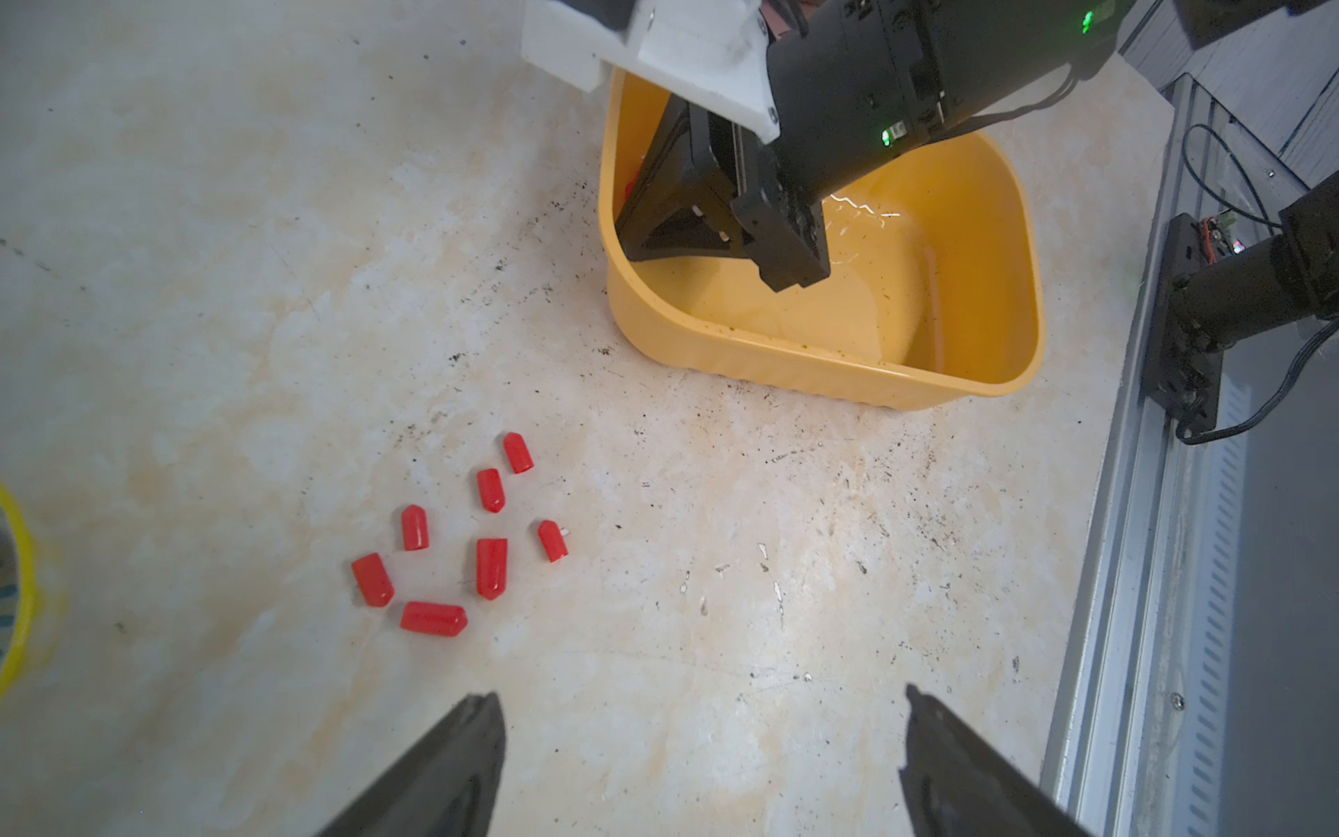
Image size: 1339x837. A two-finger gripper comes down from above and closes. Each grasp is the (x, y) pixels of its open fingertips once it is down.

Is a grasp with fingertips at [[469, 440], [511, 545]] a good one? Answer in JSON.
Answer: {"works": false, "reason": "blocked"}

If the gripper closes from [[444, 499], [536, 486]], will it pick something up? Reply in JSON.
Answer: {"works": true}

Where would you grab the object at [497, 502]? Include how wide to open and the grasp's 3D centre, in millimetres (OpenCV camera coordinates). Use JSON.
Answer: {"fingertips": [[453, 504], [527, 481]], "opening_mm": 32, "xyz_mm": [-88, 22, 212]}

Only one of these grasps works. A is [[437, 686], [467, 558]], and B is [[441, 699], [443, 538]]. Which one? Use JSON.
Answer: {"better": "B", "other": "blocked"}

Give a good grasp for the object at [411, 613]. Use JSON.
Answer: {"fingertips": [[425, 663], [448, 575]]}

